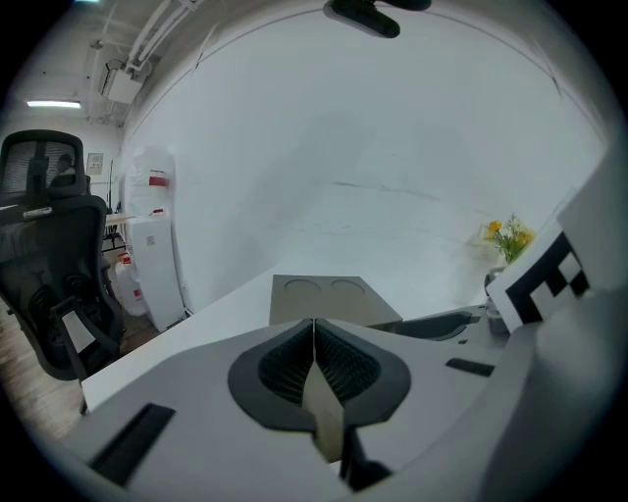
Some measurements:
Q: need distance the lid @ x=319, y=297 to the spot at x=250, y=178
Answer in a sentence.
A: Going straight from the lid @ x=319, y=297 to the spot at x=250, y=178 covers 51.4 cm.
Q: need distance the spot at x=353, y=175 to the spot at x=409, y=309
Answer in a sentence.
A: Going straight from the spot at x=353, y=175 to the spot at x=409, y=309 covers 48.0 cm.
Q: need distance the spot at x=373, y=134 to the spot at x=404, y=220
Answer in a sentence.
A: Going straight from the spot at x=373, y=134 to the spot at x=404, y=220 covers 27.7 cm.
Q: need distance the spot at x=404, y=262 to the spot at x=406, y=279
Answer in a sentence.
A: Going straight from the spot at x=404, y=262 to the spot at x=406, y=279 covers 6.1 cm.
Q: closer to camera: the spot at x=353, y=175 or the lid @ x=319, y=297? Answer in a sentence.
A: Out of the spot at x=353, y=175 and the lid @ x=319, y=297, closest to the camera is the lid @ x=319, y=297.
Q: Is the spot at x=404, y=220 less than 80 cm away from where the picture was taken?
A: Yep.
